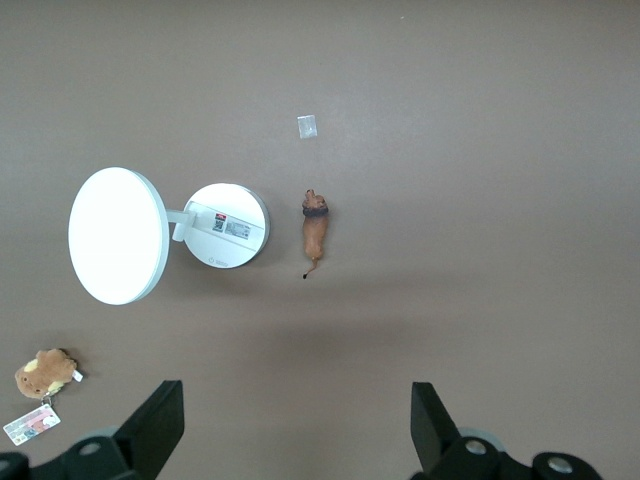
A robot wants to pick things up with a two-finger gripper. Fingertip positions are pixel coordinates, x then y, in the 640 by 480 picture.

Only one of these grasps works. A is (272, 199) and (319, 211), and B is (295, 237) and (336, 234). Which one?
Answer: B

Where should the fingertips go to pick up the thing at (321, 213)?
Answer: [[297, 226], [334, 226]]

